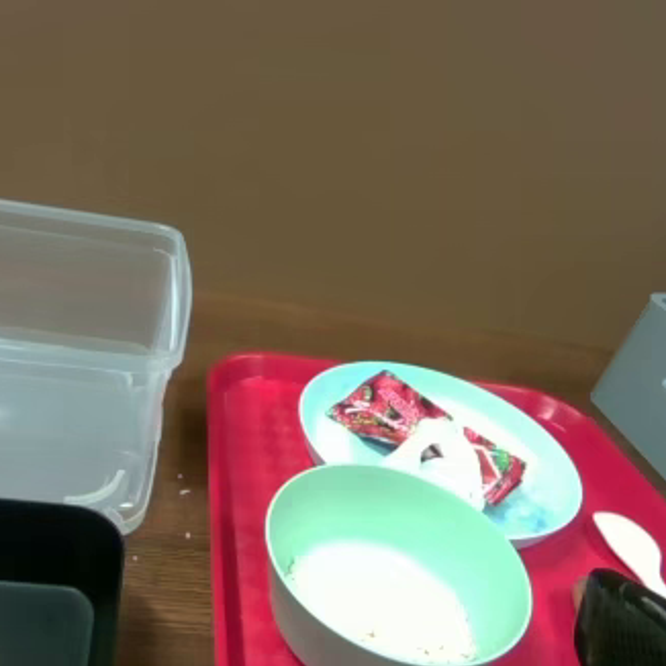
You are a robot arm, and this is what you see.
Give me the fingertip distance to the mint bowl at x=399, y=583. 259 mm.
